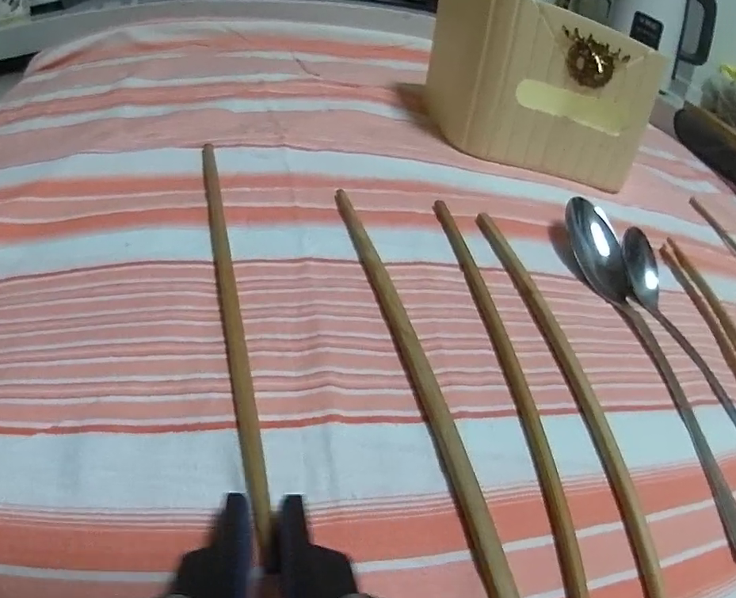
depth from camera for the point at [658, 464]
Give it in metres.
0.158

How long would a straight line from the point at [67, 165] to the point at [139, 226] be? Give it in metres.
0.090

Does the point at [214, 78] lie beyond 0.3 meters of the camera?
yes

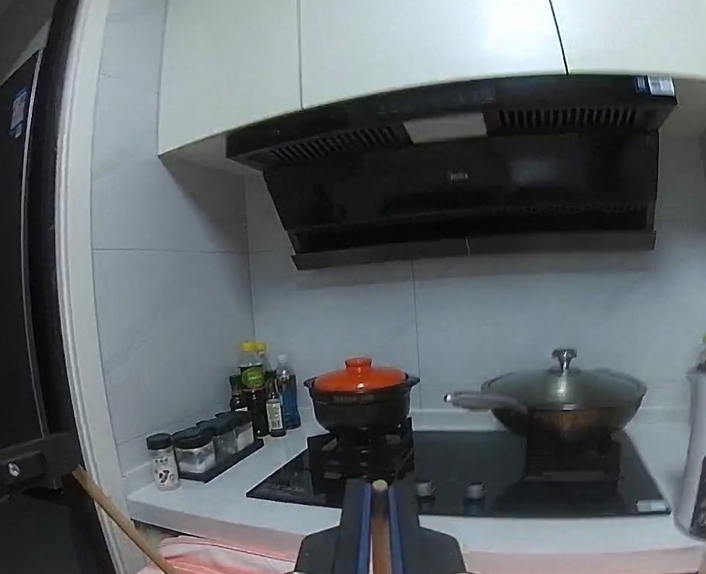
depth from camera for the point at [167, 306]
Give it in metres.
1.019

How long would a straight line from the point at [647, 266] to the point at [278, 419] be? Give it in metres.
1.035

Does the point at [535, 252] lie beyond 0.49 meters of the camera?
yes

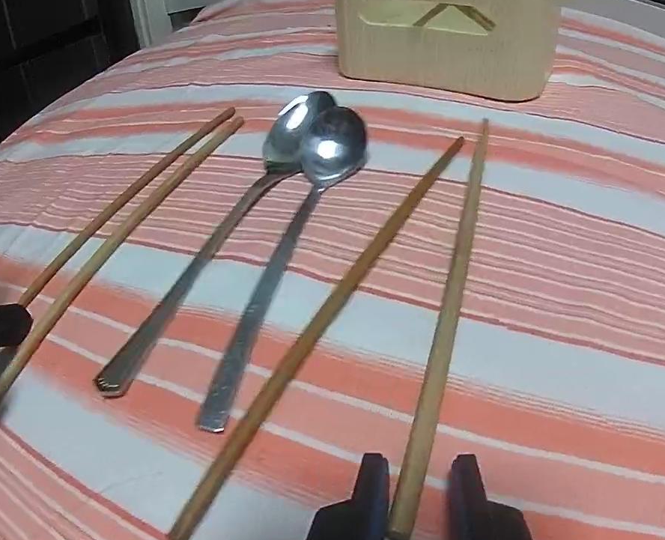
depth from camera for the point at [549, 354]
Give it in metres.
0.141

How long would a straight line from the point at [523, 300] to the point at [122, 99] be? Give it in metres.
0.415

Does the point at [113, 474] lie beyond 0.29 meters of the camera?
no

